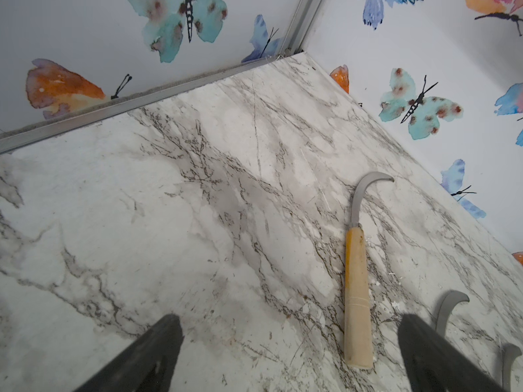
The along-axis distance from the fingertips to the marble at pixel (181, 208) works out to 11.3 cm.
In the left-right direction, the marble at pixel (181, 208) is displaced from the claw by 9.5 cm to the left.
